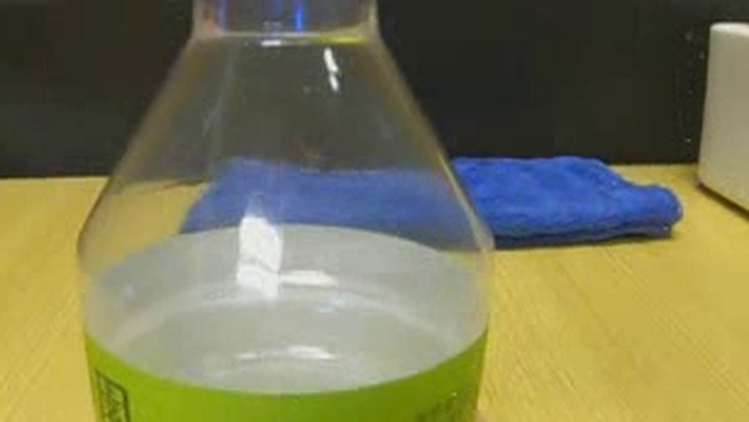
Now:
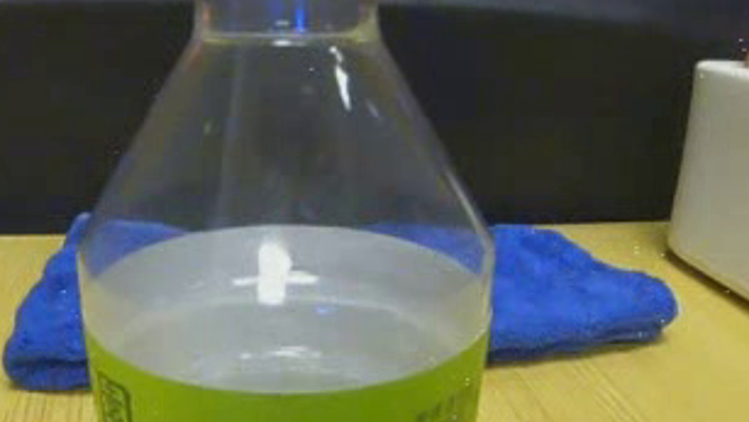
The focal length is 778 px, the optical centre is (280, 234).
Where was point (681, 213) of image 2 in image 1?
[705, 146]
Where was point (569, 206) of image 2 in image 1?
[612, 145]
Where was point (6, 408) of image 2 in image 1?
hidden
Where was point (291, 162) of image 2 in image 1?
moved
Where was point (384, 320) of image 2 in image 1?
moved
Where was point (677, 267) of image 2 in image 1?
[701, 191]
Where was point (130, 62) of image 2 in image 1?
hidden
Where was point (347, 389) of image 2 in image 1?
moved
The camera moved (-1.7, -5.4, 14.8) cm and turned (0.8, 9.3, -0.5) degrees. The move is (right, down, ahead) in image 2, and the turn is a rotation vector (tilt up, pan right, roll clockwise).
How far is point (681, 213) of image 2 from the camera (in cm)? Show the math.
Match in image 1: (705, 146)
Lens distortion: too large to triangulate
Depth by eye ≈ 46.9 cm
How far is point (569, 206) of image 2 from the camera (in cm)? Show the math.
Match in image 1: (612, 145)
Lens distortion: too large to triangulate
Depth by eye ≈ 55.5 cm
